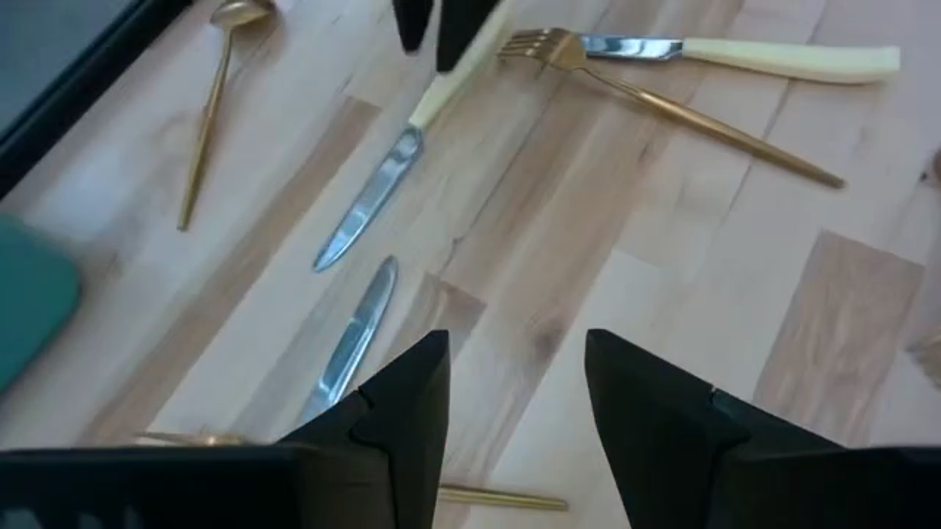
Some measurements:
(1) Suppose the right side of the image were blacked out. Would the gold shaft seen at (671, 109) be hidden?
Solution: yes
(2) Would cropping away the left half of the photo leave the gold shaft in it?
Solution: yes
